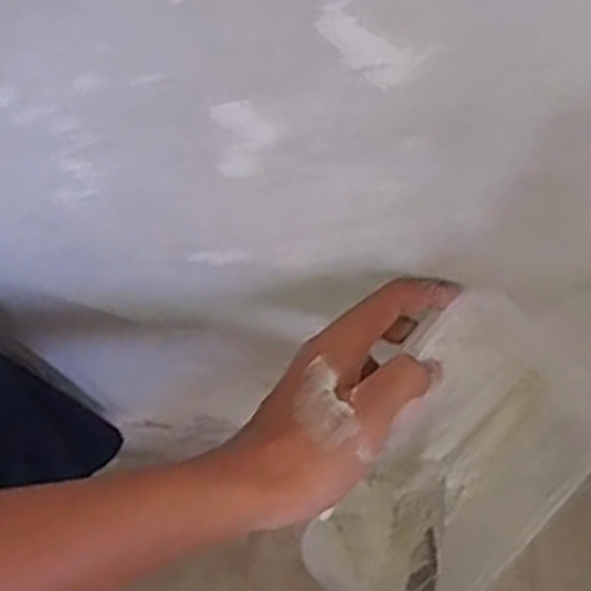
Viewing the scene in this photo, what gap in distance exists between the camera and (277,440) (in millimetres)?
402

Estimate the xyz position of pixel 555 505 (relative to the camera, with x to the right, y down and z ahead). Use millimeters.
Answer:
(139, 112, 448)

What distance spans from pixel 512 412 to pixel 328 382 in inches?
5.76

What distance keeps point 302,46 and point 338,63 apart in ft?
0.05

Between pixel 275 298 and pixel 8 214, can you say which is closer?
pixel 8 214

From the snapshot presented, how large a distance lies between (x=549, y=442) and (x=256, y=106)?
264 millimetres

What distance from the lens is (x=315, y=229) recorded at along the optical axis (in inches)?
16.35

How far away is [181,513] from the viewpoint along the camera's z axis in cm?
38.6

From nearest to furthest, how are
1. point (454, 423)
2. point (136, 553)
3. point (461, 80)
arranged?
1. point (461, 80)
2. point (136, 553)
3. point (454, 423)

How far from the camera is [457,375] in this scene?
0.49 meters

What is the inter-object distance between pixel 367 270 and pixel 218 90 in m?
0.18

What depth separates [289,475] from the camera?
15.53 inches

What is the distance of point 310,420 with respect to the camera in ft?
1.31

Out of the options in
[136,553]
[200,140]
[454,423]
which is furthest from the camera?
[454,423]

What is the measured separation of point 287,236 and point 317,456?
0.11m

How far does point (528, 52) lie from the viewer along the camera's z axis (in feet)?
0.91

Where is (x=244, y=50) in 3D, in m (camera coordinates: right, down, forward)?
(-0.017, -0.084, 0.286)

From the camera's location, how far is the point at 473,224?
16.08 inches

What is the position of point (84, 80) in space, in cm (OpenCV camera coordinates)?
(-7.6, -7.8, 30.5)

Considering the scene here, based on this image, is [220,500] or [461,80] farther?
[220,500]

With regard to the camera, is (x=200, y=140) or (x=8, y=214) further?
(x=8, y=214)

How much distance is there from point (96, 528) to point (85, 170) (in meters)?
0.16

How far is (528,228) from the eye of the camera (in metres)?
0.41
